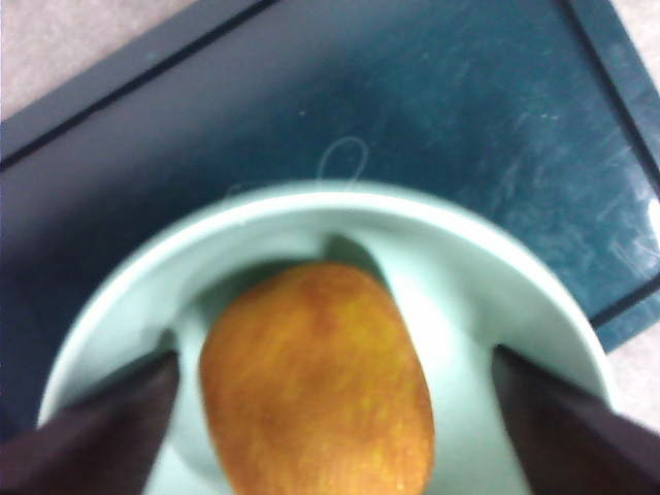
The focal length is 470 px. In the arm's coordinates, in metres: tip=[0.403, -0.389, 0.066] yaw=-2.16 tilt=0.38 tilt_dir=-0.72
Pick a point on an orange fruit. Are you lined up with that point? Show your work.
Orange fruit: at (315, 383)
Spot straight below the gripper: (341, 360)
Error right in the image ≈ -0.007 m
Error up in the image ≈ 0.000 m
Image right, in the arm's axes = (cos(yaw), sin(yaw)) = (cos(-2.16), sin(-2.16)) = (-0.556, -0.831)
Image up, in the arm's axes = (-sin(yaw), cos(yaw)) = (0.831, -0.556)
Move = error right · image right + error up · image up = -0.007 · (-0.556, -0.831) + 0.000 · (0.831, -0.556) = (0.004, 0.006) m
Goal = tip + move = (0.403, -0.389) + (0.004, 0.006) = (0.407, -0.383) m
Length of the move = √(0.004² + 0.006²) = 0.007 m
Lined up (within 0.02 m)? 0.007 < 0.02, so yes
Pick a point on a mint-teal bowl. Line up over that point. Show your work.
Mint-teal bowl: at (340, 201)
Spot straight below the gripper: (341, 360)
Error right in the image ≈ 0.001 m
Error up in the image ≈ 0.042 m
Image right, in the arm's axes = (cos(yaw), sin(yaw)) = (cos(-2.16), sin(-2.16)) = (-0.556, -0.831)
Image up, in the arm's axes = (-sin(yaw), cos(yaw)) = (0.831, -0.556)
Move = error right · image right + error up · image up = 0.001 · (-0.556, -0.831) + 0.042 · (0.831, -0.556) = (0.034, -0.024) m
Goal = tip + move = (0.403, -0.389) + (0.034, -0.024) = (0.437, -0.413) m
Length of the move = √(0.034² + (-0.024)²) = 0.042 m
Already lined up (within 0.02 m)? 0.042 ≥ 0.02, so no
